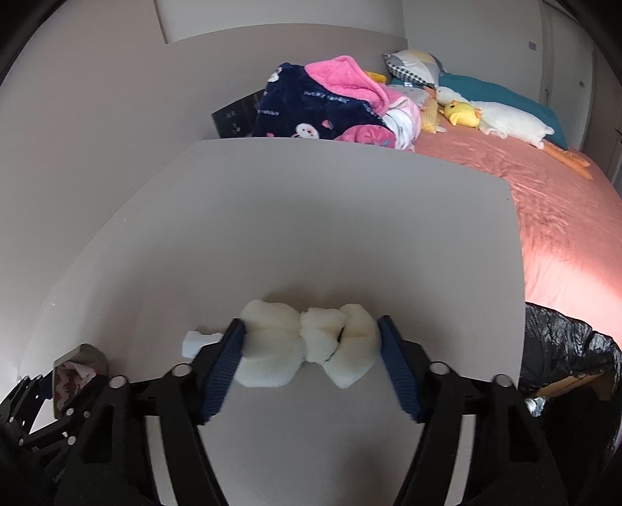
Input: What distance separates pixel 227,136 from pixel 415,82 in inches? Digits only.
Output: 55.8
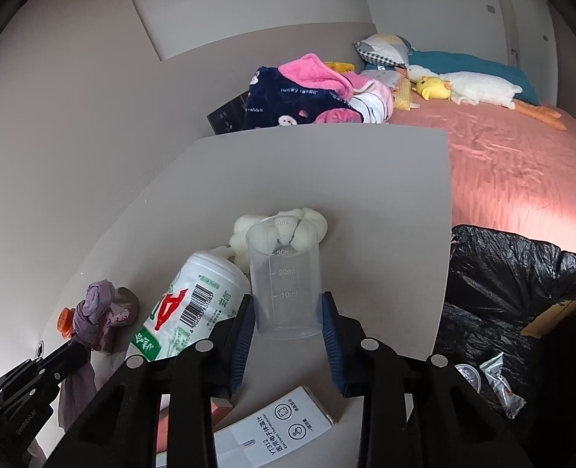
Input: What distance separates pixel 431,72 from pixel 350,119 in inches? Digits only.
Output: 46.5
